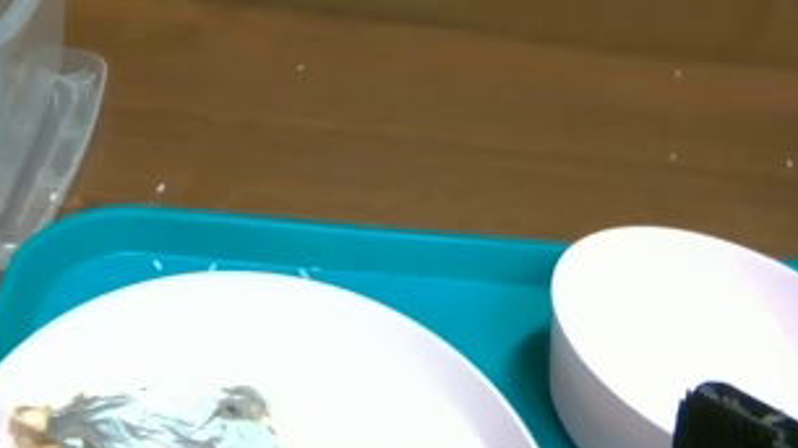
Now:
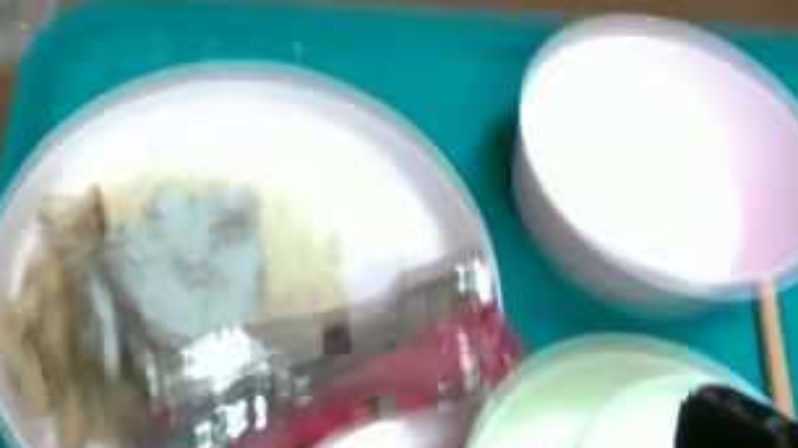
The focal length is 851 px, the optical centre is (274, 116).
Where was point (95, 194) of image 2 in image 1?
[79, 398]
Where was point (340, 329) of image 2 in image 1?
out of view
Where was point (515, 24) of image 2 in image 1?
[531, 247]
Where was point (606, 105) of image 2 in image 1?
[642, 322]
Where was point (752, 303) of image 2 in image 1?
out of view
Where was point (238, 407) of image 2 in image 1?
out of view
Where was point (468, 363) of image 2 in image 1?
out of view
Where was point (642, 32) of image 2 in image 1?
[668, 236]
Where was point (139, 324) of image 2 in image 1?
out of view
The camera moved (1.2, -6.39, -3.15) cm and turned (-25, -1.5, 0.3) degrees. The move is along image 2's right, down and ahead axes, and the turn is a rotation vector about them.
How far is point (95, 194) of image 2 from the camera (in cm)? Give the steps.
Match in image 1: (79, 398)
Lens distortion: small
With the camera's turn undone = (79, 398) rotated by (25, 1.5, -0.3) degrees = (111, 17)
Parallax in y = 17 − 194 = -177 px
Pixels from centre = 17 − 116 = -99 px
Depth = (focal length × move down − pixels from centre × move ahead) / parallax = (851 × (-6.39) − (-99) × (-3.15)) / (-177) = (-5437.89 − 311.85) / (-177) = -5749.74 / (-177) = 32.5 cm
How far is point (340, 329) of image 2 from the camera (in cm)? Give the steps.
Match in image 1: out of view, so can't triangulate
Depth by eye ≈ 26.4 cm
